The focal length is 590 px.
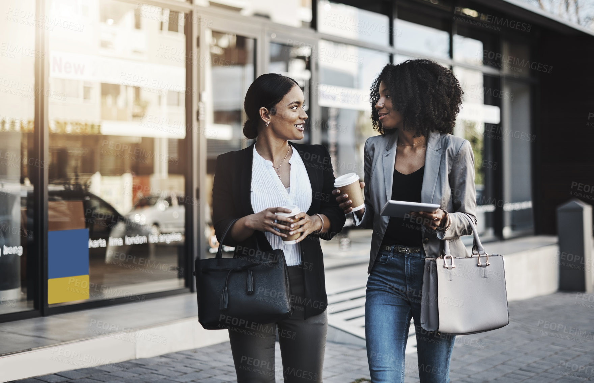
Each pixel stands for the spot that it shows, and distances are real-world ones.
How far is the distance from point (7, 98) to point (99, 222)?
148 cm

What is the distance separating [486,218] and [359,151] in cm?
354

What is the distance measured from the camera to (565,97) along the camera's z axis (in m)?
12.0

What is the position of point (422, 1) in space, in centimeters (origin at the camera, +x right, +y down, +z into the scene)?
(210, -317, 982)

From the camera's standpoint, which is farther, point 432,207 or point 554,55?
point 554,55

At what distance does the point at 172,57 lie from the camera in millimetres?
6641

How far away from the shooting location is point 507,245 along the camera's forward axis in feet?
35.0

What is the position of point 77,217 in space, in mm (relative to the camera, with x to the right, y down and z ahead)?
(-2165, 258, 5797)

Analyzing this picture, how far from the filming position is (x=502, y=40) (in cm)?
1137

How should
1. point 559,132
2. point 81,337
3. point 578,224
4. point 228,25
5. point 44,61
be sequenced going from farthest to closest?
point 559,132 → point 578,224 → point 228,25 → point 44,61 → point 81,337

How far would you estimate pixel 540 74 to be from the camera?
40.5ft

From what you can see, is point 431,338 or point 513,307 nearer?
point 431,338

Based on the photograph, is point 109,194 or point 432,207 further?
point 109,194

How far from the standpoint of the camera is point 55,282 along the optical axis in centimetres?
554

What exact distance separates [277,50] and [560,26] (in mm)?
6474

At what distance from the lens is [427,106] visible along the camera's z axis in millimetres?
2662

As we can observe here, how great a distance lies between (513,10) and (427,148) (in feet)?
28.2

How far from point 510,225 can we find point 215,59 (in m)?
7.21

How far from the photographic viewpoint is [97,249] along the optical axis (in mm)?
5992

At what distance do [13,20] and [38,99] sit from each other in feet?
2.40

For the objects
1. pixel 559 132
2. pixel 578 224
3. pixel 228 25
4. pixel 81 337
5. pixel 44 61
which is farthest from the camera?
pixel 559 132

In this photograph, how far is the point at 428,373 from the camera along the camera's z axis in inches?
105

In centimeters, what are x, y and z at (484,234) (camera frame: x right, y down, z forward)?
(362, 83, 1133)
